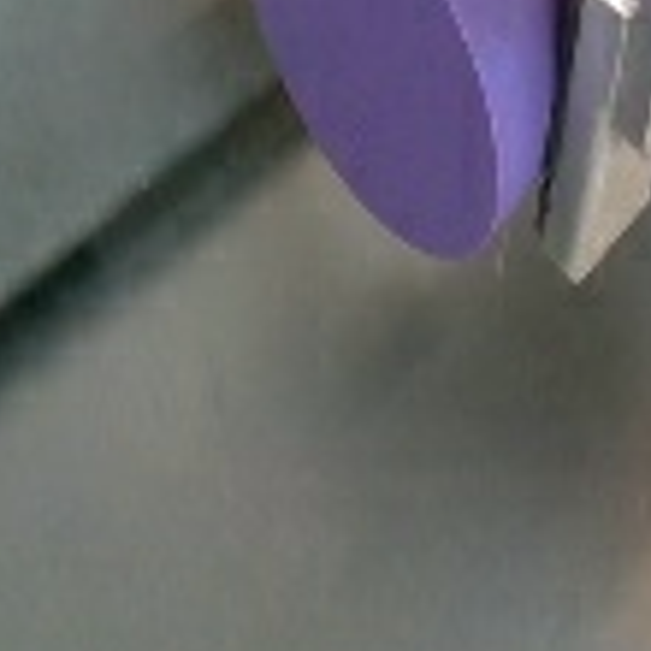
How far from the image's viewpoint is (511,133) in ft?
0.40

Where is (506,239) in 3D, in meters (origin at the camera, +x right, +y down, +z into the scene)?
(0.036, -0.013, 0.180)

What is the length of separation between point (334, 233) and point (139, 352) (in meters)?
0.04

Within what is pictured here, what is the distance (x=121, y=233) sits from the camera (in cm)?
19.3

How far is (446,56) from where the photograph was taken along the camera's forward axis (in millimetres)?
119

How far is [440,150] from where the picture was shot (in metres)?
0.13

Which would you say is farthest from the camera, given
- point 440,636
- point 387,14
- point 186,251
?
point 186,251

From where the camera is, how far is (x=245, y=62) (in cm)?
19.2

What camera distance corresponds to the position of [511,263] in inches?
6.97

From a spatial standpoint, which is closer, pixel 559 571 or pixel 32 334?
pixel 559 571

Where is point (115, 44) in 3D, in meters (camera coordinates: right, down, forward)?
(-0.041, -0.041, 0.183)

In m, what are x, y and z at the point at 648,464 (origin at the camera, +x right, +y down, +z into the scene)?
(0.055, 0.018, 0.155)

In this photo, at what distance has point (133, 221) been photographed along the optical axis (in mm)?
194

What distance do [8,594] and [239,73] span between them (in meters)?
0.09

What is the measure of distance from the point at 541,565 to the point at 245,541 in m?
0.05

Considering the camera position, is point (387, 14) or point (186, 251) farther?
point (186, 251)

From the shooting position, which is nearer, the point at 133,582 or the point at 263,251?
the point at 133,582

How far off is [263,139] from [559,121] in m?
0.08

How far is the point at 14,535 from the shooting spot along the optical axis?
0.17 metres

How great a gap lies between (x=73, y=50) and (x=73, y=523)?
0.221 ft

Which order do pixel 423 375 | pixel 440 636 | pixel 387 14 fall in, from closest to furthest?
1. pixel 387 14
2. pixel 440 636
3. pixel 423 375

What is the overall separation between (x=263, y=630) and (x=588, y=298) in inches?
2.92

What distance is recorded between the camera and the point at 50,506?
0.551 ft
